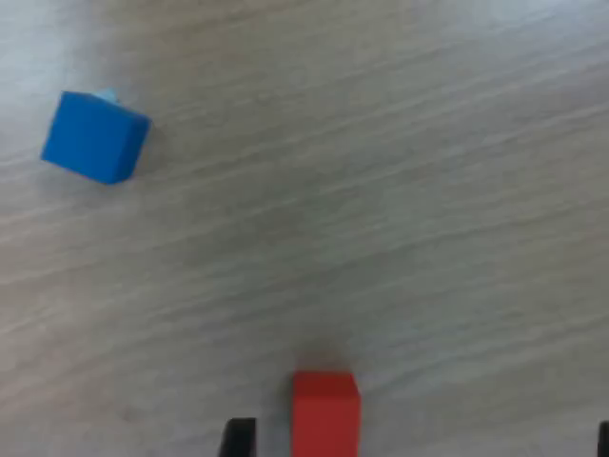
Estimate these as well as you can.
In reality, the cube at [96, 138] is 3.2 cm wide.
